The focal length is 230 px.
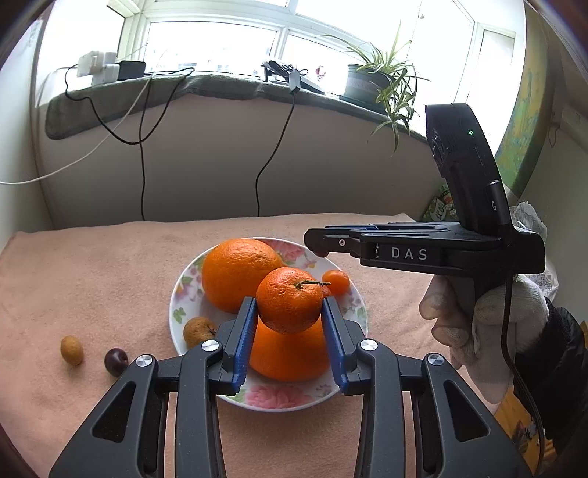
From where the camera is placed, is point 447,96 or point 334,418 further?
point 447,96

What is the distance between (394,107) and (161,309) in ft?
1.603

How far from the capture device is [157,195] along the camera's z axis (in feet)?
1.220

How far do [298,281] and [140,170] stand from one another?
379mm

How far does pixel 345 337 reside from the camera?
0.084 meters

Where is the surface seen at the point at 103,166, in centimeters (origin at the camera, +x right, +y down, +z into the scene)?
(-34.0, -14.2, 28.9)

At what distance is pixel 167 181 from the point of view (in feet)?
1.194

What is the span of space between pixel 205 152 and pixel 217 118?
6.6 cm

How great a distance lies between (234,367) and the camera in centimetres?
7.1

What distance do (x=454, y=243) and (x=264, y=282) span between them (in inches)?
3.96

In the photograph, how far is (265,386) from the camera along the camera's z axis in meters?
0.144

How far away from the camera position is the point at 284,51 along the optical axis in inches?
33.39

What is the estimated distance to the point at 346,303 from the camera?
0.217 meters

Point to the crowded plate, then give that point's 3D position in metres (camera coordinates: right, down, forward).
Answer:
(279,399), at (-0.007, 0.111, 0.133)

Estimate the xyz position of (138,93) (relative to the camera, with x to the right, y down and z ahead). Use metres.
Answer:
(-0.247, -0.245, 0.244)

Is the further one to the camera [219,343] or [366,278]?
[366,278]

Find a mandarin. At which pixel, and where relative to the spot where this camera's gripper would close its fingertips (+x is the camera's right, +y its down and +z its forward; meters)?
(289, 300), offset (0.000, -0.008, -0.024)

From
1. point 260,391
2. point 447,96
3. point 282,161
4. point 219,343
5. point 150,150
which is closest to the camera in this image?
point 219,343

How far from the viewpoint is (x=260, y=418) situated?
13.6 cm
